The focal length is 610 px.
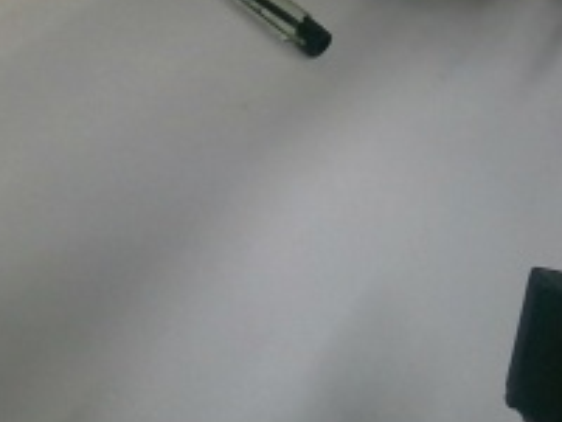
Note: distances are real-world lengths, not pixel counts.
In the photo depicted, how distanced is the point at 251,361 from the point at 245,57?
11.0 cm

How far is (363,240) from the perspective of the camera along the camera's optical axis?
6.67 inches

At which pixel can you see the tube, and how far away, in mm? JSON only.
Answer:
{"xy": [273, 7], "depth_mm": 217}

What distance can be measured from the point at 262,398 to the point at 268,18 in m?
0.14

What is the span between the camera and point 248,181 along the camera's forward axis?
0.568 feet

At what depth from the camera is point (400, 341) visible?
0.499ft

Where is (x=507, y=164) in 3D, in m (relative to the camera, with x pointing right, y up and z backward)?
(0.067, 0.014, -0.202)

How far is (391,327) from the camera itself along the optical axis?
0.15m

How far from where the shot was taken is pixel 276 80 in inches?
8.01

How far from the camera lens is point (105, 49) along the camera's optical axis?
195 millimetres

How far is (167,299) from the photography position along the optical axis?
0.14m

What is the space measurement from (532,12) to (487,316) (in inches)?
5.94

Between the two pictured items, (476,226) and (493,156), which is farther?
(493,156)

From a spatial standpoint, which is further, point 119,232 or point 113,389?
point 119,232

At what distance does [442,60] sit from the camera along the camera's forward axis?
23.0 centimetres

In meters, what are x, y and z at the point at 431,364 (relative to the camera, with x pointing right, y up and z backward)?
(0.034, -0.036, -0.150)

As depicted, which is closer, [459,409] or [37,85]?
[459,409]

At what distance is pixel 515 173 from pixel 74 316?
5.46 inches
